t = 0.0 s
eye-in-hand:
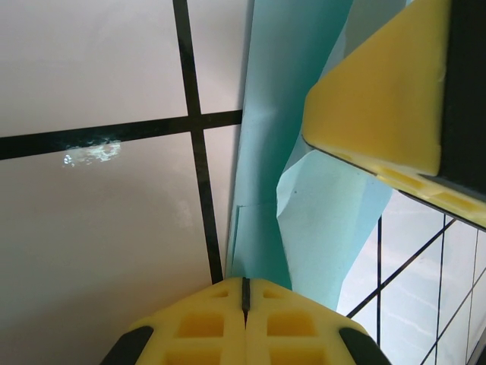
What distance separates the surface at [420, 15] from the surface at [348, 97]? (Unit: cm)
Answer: 2.0 cm.
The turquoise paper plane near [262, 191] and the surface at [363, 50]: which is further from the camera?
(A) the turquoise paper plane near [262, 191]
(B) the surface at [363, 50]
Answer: (A)
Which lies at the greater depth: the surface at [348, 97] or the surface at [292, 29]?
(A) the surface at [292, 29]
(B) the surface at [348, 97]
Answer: (A)
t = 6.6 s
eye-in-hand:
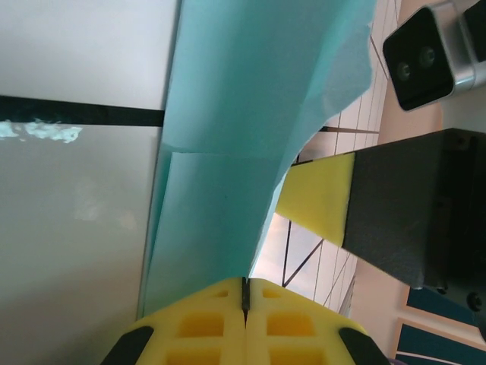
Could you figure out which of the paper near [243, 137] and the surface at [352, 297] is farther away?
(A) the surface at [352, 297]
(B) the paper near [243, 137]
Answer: (A)
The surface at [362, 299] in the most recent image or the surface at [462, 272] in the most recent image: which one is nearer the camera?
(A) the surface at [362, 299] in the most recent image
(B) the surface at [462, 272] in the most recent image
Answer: (B)
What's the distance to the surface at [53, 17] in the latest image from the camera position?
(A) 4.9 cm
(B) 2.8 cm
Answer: (A)
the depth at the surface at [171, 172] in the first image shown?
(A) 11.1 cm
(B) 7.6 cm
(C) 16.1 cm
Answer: (B)
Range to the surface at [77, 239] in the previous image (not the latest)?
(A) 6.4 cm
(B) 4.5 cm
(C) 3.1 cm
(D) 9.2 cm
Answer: (A)
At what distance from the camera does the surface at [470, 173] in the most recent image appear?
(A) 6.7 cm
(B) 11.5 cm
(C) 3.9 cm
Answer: (B)
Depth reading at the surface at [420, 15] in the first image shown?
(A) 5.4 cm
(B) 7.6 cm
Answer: (A)
